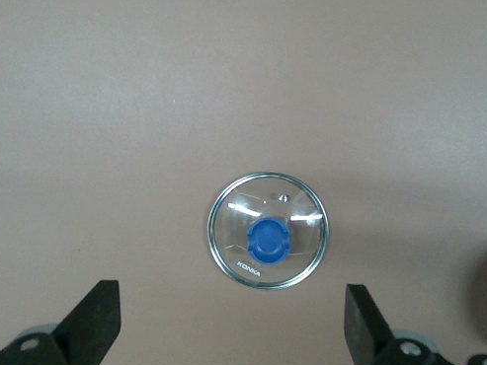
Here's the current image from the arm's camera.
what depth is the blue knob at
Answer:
Approx. 0.501 m.
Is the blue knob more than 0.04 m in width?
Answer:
Yes.
